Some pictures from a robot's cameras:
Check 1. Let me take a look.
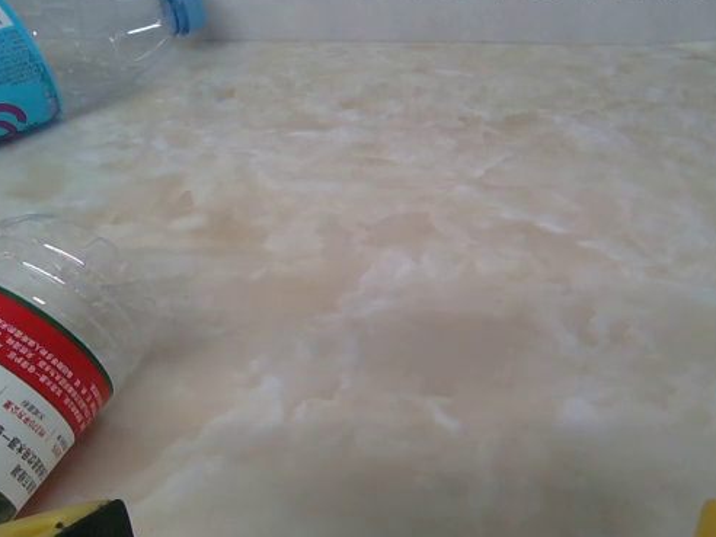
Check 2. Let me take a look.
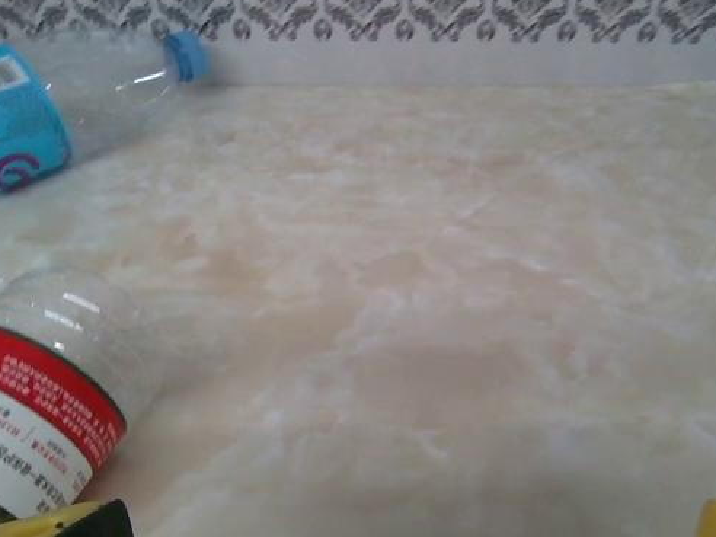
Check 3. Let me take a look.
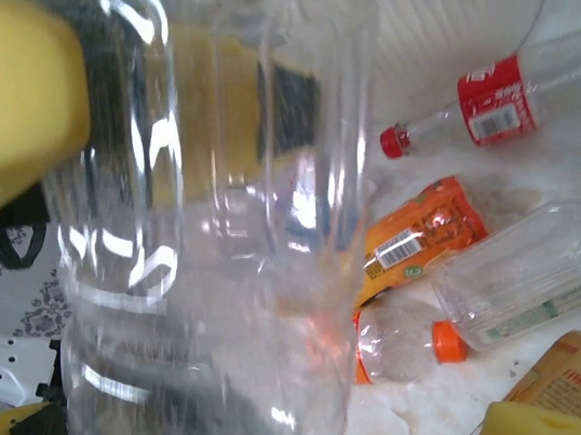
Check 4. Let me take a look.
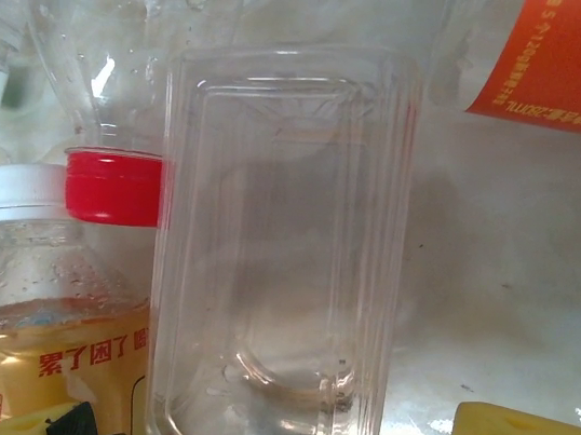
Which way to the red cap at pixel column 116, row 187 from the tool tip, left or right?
Left
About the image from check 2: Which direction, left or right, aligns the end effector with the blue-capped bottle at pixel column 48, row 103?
Left
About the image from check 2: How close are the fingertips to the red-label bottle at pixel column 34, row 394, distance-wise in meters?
Approx. 0.136 m
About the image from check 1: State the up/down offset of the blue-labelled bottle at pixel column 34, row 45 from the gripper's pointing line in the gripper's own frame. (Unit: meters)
Up by 0.070 m
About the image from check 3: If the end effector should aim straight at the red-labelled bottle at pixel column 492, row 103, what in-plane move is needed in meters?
Right by 0.172 m, then up by 0.043 m
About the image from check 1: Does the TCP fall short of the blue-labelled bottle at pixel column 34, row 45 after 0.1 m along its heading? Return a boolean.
True
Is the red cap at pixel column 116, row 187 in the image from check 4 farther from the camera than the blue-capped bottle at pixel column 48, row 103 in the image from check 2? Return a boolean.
False
